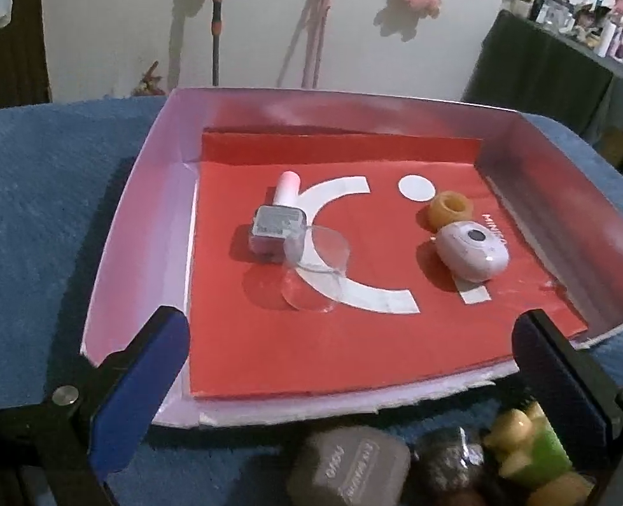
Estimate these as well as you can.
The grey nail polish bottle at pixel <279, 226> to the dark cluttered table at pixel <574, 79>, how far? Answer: 130.8cm.
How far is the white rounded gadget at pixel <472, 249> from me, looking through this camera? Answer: 24.4cm.
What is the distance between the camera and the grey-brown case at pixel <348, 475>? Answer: 15.0cm.
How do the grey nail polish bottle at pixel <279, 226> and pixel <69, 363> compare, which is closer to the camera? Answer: Pixel <69, 363>.
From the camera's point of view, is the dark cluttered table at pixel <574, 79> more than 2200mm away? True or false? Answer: False.
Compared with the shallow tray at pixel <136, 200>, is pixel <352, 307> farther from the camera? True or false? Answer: True.
